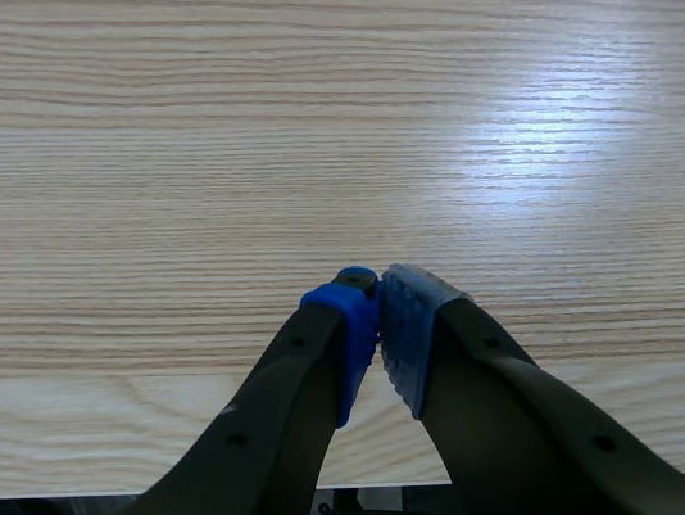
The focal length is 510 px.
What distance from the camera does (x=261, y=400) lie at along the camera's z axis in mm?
73

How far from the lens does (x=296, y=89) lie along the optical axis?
184 mm

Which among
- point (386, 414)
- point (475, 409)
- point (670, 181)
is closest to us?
point (475, 409)

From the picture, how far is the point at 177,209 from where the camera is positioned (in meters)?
0.171

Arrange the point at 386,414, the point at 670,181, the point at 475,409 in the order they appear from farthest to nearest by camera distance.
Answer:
the point at 670,181 > the point at 386,414 > the point at 475,409

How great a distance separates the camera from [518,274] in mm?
169

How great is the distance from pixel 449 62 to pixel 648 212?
89mm

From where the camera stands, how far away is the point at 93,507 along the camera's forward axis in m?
0.148

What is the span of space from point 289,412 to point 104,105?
15.5 cm

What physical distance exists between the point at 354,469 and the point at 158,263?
0.299ft

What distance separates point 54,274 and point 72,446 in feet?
0.181

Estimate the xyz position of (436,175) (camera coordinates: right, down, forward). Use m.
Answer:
(0.033, -0.029, 0.177)

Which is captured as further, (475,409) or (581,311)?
(581,311)

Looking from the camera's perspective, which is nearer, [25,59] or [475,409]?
[475,409]

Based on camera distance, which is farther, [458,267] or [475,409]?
[458,267]

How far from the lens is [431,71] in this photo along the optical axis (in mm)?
187

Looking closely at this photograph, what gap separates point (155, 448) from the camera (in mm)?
152

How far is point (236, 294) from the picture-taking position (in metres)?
0.165

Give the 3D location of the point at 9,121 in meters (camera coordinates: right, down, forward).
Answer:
(-0.118, -0.048, 0.178)

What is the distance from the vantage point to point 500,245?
0.171 metres

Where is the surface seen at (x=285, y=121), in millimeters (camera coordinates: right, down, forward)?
(-20, -48, 181)

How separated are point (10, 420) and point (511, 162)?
18.5 cm

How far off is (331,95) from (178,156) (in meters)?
0.058
